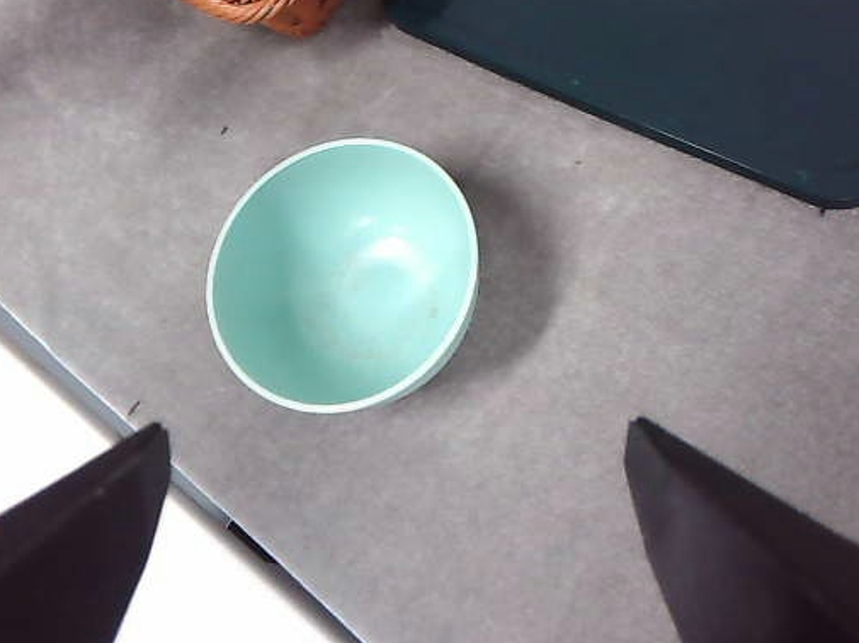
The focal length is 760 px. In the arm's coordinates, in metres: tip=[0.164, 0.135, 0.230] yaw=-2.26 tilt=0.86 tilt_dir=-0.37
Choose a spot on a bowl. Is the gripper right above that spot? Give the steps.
Bowl: pixel (344, 267)
Going straight down, the gripper lands at: (577, 550)
Error right in the picture ≈ -0.099 m
Error up in the picture ≈ 0.131 m
Picture right, in the arm's axes = (cos(yaw), sin(yaw)) = (cos(-2.26), sin(-2.26)) = (-0.636, -0.772)
Picture up, in the arm's axes = (-sin(yaw), cos(yaw)) = (0.772, -0.636)
Move = error right × picture right + error up × picture up = -0.099 × (-0.636, -0.772) + 0.131 × (0.772, -0.636) = (0.164, -0.007) m
Target = tip + move = (0.164, 0.135) + (0.164, -0.007) = (0.328, 0.128) m
Distance to move = √(0.164² + (-0.007)²) = 0.164 m
Lined up (within 0.02 m)? 0.164 ≥ 0.02, so no
